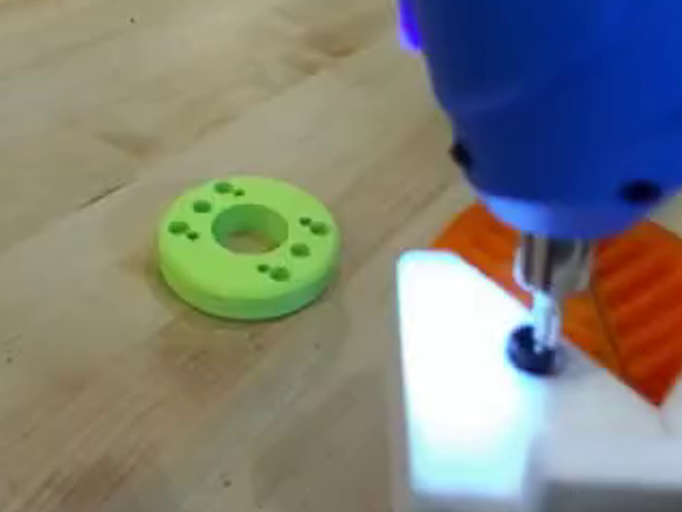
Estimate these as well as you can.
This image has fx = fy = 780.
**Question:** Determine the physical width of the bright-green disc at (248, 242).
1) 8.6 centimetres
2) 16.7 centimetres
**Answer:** 1)

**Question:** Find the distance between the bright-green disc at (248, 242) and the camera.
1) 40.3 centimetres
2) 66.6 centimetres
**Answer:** 1)

